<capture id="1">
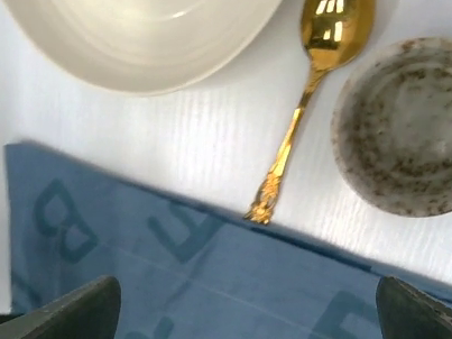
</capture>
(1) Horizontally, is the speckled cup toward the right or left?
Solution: right
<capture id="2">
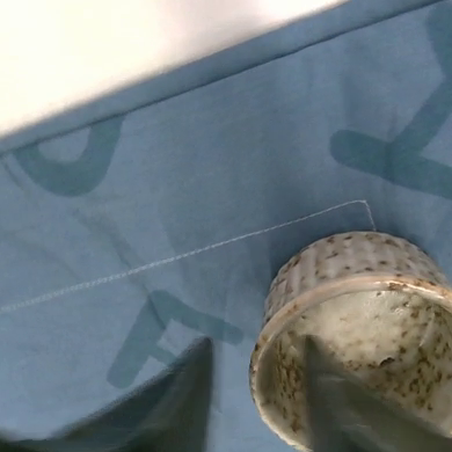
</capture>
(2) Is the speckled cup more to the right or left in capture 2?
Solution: right
